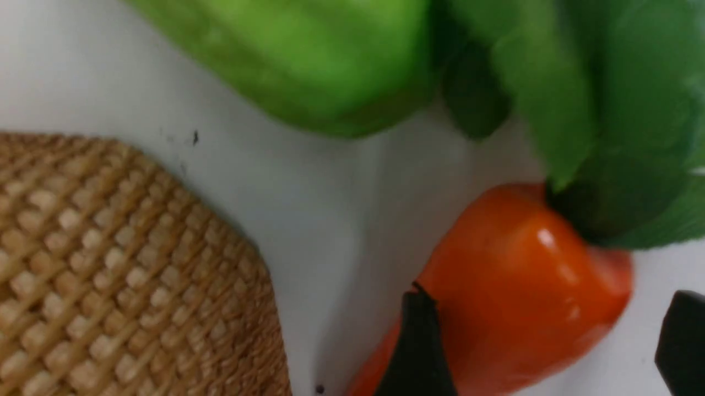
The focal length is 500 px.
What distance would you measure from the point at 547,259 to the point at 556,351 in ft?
0.07

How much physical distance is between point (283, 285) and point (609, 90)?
0.12m

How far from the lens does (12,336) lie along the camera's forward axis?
9.8 cm

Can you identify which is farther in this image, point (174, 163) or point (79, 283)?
point (174, 163)

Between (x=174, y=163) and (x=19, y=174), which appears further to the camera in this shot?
(x=174, y=163)

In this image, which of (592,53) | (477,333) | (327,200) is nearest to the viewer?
(592,53)

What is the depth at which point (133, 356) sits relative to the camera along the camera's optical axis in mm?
117

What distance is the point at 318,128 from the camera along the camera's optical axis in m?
0.11

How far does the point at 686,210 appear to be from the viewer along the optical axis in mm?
88

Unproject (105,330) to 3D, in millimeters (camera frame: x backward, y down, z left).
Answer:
(-115, 29, 58)

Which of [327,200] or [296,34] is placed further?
[327,200]

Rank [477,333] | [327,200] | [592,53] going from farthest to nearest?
[327,200] → [477,333] → [592,53]

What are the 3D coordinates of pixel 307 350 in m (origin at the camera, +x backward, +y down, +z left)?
(-0.177, 0.052, 0.017)

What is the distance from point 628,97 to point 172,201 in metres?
0.13

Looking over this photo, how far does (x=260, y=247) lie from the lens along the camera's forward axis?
169 millimetres

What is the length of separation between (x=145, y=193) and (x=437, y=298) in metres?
0.09

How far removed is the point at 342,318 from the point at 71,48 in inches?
5.15

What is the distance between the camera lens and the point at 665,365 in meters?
0.12

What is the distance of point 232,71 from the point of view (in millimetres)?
109

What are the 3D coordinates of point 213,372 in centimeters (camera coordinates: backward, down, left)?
(-13.8, 4.7, 3.9)

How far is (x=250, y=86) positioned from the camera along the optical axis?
0.11m

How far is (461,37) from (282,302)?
0.365 feet

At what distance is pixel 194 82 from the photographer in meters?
0.16
